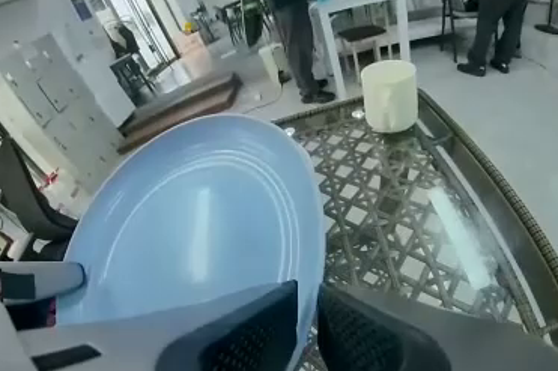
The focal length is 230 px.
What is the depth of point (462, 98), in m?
1.39
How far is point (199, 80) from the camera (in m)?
2.76
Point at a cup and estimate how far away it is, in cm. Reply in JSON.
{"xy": [390, 96], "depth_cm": 29.3}
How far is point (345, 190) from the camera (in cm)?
31.3
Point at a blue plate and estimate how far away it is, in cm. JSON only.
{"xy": [193, 224], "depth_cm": 17.6}
